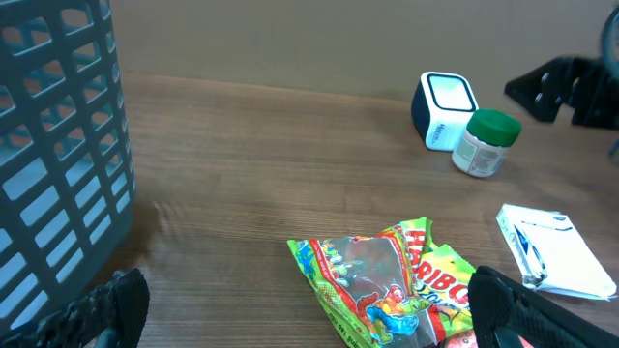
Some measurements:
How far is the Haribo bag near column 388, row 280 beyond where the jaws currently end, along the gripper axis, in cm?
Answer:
Estimated 12.9 centimeters.
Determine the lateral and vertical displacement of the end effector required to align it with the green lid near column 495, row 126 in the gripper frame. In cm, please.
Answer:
In the gripper's own frame, pointing the fingers straight at the green lid near column 495, row 126 calls for a shift of 25.1 centimeters to the right and 5.5 centimeters down.
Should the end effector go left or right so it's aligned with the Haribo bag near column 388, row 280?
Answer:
That's right.
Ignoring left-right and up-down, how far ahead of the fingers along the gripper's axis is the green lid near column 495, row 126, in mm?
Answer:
339 millimeters ahead.
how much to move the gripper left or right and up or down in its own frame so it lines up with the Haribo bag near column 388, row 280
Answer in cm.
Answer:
The alignment correction needed for the Haribo bag near column 388, row 280 in the tool frame is 6.6 centimeters to the right and 12.6 centimeters down.
